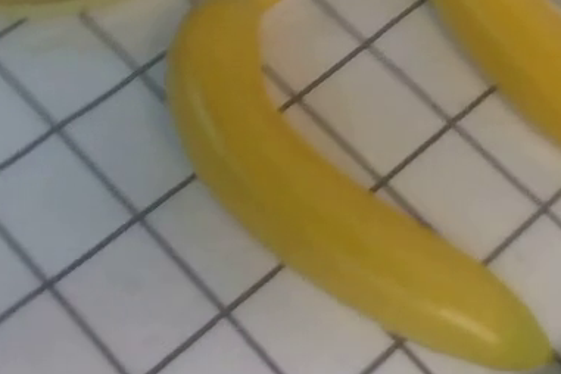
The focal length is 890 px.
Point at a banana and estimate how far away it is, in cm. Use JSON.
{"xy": [345, 239], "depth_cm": 30.0}
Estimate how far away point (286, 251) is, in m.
0.30
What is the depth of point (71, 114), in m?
0.35
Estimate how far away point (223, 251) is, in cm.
33.3
